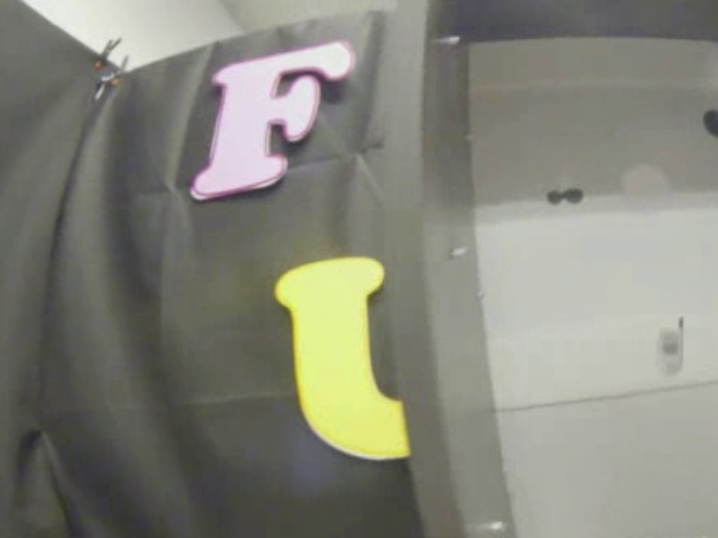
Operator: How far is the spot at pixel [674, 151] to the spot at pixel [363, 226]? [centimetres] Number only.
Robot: 48.3
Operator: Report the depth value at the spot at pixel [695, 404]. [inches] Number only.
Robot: 16.4
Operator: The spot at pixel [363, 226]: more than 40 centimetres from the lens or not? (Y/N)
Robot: Y.
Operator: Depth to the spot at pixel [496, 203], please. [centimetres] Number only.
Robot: 53.4
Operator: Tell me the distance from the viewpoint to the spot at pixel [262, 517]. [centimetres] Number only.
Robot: 71.6
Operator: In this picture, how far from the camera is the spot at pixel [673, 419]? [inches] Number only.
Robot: 16.5
